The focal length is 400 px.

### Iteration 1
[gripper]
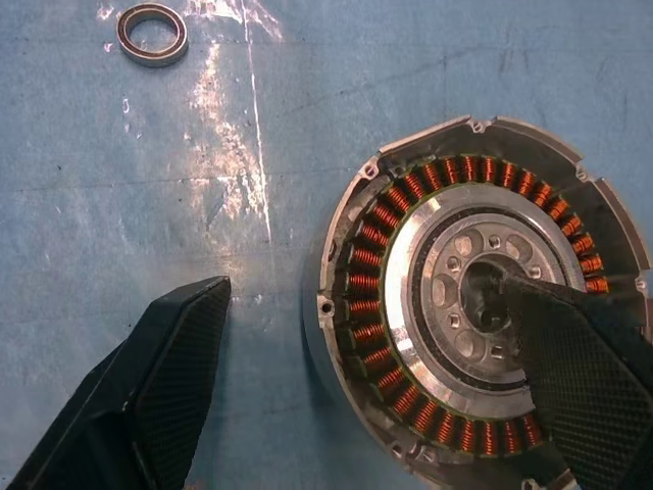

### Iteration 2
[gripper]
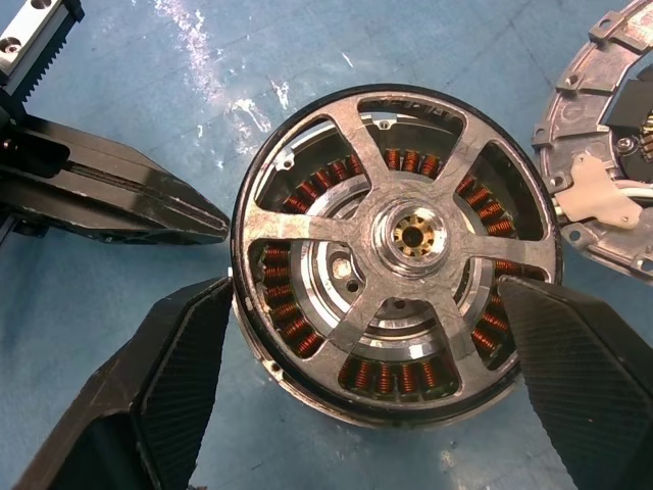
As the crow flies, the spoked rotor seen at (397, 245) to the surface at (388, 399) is 4.2cm.
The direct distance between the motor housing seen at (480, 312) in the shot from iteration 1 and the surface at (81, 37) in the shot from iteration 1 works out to 13.5cm.
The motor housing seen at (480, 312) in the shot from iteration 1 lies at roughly 10.0cm from the camera.
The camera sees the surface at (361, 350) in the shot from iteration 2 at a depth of 11.4cm.
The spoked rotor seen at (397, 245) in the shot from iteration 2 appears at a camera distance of 11.4cm.
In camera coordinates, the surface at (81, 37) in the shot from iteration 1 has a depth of 11.7cm.
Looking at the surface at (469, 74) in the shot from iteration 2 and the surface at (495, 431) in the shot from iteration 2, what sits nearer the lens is the surface at (495, 431) in the shot from iteration 2.
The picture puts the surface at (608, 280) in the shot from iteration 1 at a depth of 11.4cm.
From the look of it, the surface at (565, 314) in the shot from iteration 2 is 7.5cm from the camera.
